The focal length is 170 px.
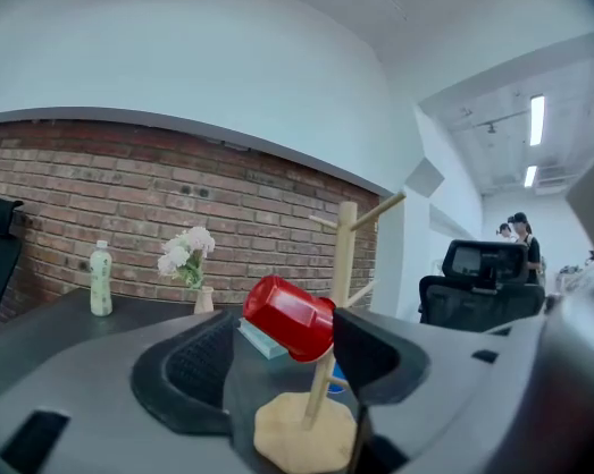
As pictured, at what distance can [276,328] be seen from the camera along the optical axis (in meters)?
0.141

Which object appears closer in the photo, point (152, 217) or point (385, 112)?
point (152, 217)

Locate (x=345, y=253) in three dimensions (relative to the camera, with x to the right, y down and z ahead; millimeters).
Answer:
(55, 19, 191)

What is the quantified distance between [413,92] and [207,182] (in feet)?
5.177

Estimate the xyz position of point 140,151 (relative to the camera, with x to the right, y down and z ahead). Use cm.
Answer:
(-61.5, -33.2, 46.7)

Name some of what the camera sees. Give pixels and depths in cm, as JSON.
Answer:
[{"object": "red cup", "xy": [287, 319], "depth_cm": 13.9}]

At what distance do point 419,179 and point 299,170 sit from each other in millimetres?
826

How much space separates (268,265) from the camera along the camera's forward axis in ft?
2.449

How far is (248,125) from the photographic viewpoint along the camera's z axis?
1.817 ft

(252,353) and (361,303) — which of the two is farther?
(361,303)

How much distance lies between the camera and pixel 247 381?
10.98 inches

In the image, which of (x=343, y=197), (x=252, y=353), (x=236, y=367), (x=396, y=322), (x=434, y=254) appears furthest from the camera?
(x=434, y=254)

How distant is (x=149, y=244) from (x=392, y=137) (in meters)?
1.533

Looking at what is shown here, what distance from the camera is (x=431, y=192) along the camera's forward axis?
111.5cm

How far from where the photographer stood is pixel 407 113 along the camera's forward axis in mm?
915

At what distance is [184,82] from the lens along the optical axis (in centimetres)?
41.7

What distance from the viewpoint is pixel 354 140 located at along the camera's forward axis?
830 millimetres

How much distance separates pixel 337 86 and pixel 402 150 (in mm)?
579
